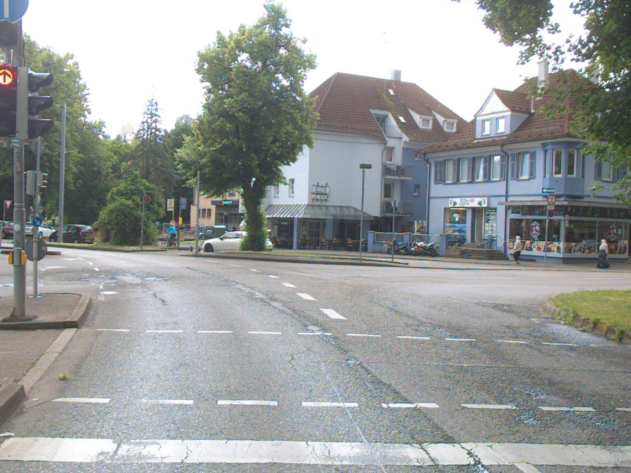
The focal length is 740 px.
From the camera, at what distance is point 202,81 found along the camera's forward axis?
127ft

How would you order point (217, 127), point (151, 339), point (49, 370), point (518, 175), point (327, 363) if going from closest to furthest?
1. point (49, 370)
2. point (327, 363)
3. point (151, 339)
4. point (217, 127)
5. point (518, 175)

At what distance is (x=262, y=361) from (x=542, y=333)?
5.53 m

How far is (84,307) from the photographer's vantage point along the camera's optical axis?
11.7 m

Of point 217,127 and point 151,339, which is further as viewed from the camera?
point 217,127

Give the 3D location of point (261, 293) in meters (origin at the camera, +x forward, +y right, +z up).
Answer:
(16.29, -1.20, -1.20)

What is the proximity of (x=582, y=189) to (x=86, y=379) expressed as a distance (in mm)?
41464

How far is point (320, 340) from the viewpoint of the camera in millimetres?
9754

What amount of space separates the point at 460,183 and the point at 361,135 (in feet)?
32.1

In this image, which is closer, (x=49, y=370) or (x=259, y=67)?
(x=49, y=370)

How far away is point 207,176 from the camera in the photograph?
1518 inches

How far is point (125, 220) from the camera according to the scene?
4271cm

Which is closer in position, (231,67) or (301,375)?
(301,375)

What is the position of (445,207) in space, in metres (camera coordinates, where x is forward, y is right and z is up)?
(53.55, 9.47, 1.97)

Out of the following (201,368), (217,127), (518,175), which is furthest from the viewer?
(518,175)

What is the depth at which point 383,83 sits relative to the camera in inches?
2573

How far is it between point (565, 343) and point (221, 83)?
27.0 meters

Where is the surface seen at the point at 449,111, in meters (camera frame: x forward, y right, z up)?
(66.42, 12.11, 10.75)

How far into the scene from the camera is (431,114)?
62.9 meters

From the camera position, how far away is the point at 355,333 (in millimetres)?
10596

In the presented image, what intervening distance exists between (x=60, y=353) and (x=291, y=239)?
51256mm

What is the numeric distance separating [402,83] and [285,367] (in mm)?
61441

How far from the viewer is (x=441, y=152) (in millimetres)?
53218
